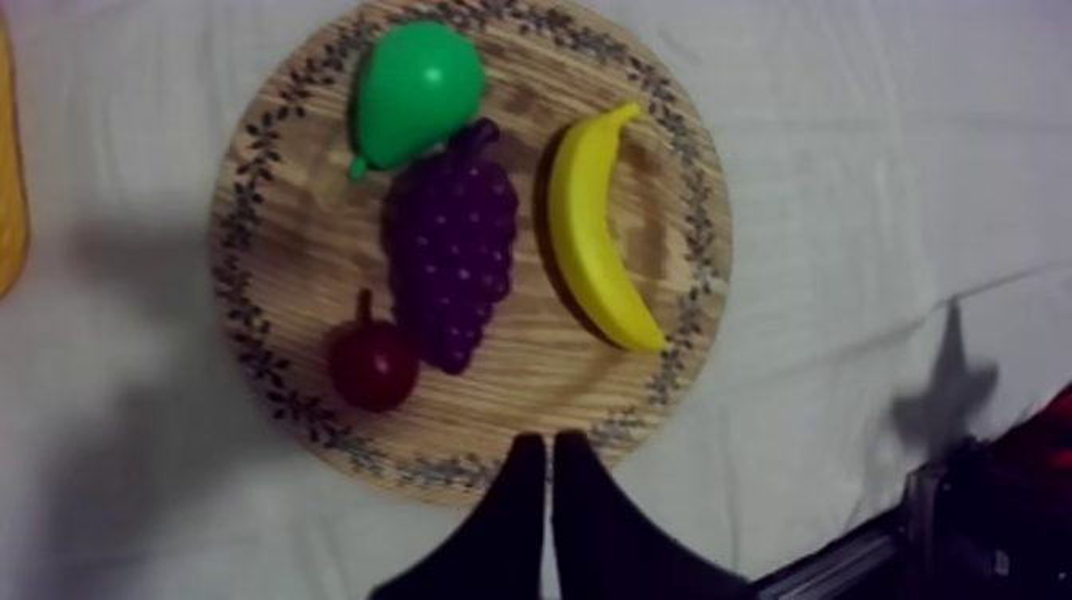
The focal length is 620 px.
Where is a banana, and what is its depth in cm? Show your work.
Position in the image: (608, 299)
Edge pixels: (589, 116), (612, 340)
Span in pixels = √((612 - 589)² + (340 - 116)²) = 225 px
Real span ≈ 13.4 cm
Distance = focal length · real span / span in pixels = 620 · 13.4 / 225 = 36.9 cm
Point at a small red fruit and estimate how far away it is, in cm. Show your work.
Position in the image: (374, 359)
Edge pixels: (345, 331), (403, 399)
Span in pixels = √((403 - 345)² + (399 - 331)²) = 89 px
Real span ≈ 4.8 cm
Distance = focal length · real span / span in pixels = 620 · 4.8 / 89 = 33.4 cm
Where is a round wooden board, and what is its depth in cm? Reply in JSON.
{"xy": [549, 382], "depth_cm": 38.1}
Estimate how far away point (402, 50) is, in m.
0.293
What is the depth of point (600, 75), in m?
0.375
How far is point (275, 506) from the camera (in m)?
0.343
